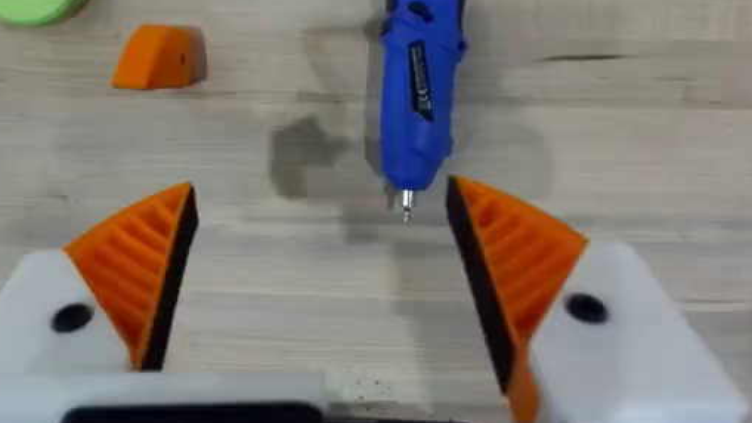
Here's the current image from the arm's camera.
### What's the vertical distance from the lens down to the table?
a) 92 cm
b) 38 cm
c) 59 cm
b

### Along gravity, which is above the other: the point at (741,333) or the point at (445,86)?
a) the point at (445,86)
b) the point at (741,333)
a

